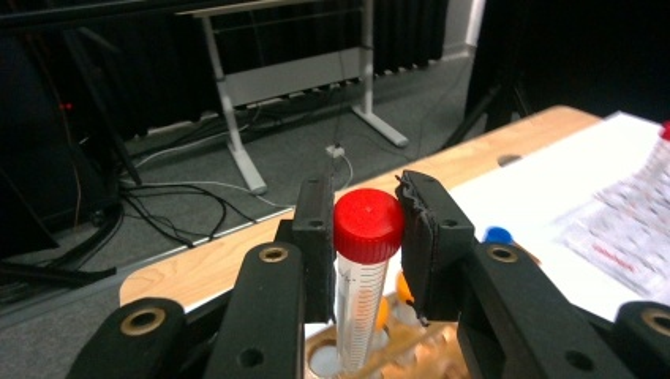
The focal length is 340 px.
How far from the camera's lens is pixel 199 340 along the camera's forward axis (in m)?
0.07

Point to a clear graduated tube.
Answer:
(361,303)

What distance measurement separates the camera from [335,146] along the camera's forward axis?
1722 millimetres

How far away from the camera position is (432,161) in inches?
21.24

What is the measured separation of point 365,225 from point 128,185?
1766 millimetres

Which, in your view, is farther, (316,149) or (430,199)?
(316,149)

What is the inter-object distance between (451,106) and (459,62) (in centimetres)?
82.1

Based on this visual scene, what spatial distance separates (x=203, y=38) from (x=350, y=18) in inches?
37.09

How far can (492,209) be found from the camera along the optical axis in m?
0.42

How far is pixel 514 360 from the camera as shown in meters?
0.05

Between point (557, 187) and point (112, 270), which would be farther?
point (112, 270)

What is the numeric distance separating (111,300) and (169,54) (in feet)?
4.21

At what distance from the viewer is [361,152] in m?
1.70

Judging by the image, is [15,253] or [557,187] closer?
[557,187]

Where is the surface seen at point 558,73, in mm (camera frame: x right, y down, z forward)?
(836, -438, 1275)

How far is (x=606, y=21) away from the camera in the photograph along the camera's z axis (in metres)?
1.05

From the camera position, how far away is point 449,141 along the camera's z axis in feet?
5.21

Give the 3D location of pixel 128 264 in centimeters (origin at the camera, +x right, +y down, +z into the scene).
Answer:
(-73.0, 26.3, 120.6)
